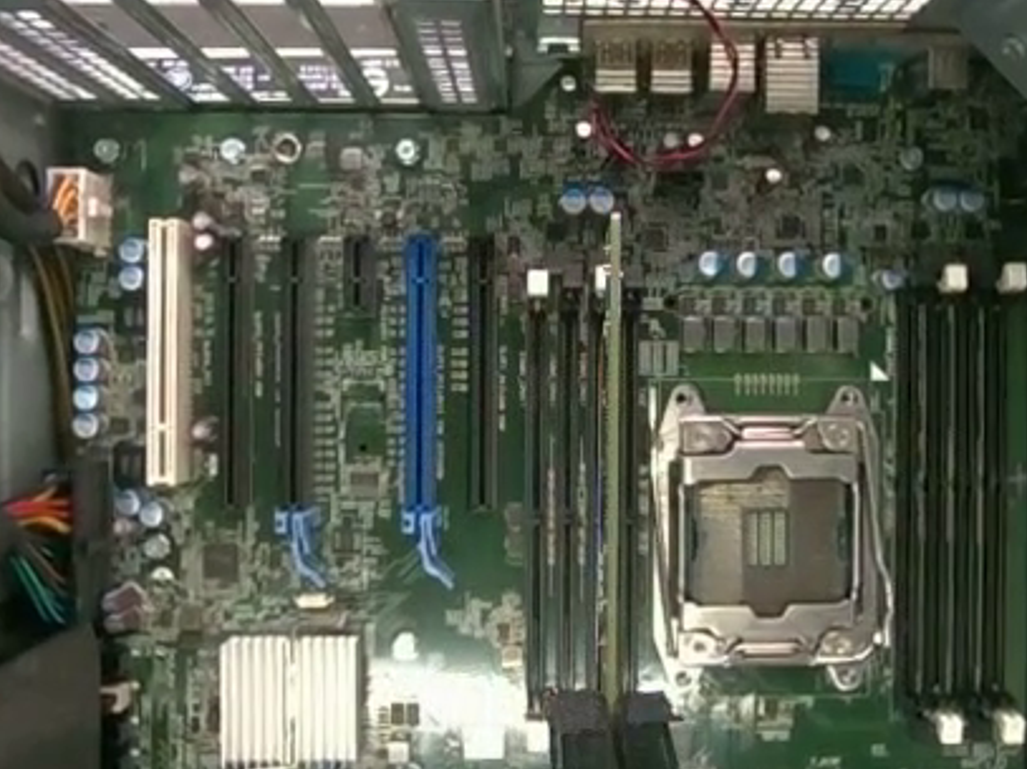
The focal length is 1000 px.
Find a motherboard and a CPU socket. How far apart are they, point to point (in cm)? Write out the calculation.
Motherboard: at (488, 414), depth ≈ 32.9 cm
CPU socket: at (768, 548), depth ≈ 33.2 cm
Gap in the image plane ≈ 10.3 cm
Depth gap = 33.2 − 32.9 = 0.3 cm
Straight-line distance = √(gap in the image plane² + depth gap²) = √(10.3² + 0.3²) = 10.3 cm
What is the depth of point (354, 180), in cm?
33.2
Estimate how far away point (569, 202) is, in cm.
32.6
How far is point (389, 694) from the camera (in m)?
0.330
